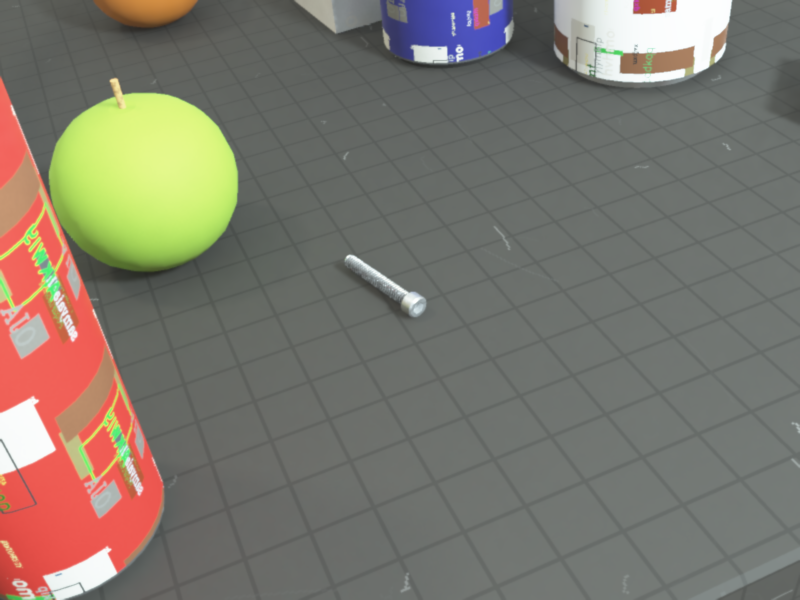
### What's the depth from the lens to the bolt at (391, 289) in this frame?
0.316 metres.

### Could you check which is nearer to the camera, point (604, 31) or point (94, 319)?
Point (94, 319).

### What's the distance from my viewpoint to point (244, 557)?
0.244 metres.

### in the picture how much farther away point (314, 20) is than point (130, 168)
0.211 metres.

